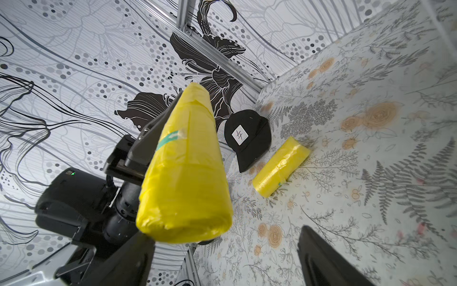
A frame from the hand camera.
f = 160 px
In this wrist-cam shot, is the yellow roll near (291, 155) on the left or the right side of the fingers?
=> right
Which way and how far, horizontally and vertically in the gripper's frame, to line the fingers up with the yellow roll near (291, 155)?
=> right: 128 millimetres, then down: 77 millimetres
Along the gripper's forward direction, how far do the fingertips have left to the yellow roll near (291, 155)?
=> 216 millimetres
